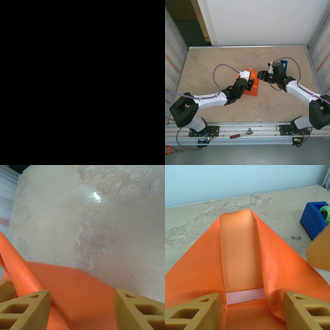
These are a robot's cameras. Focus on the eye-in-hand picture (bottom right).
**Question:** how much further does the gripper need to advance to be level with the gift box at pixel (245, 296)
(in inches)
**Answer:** about 0.4 inches

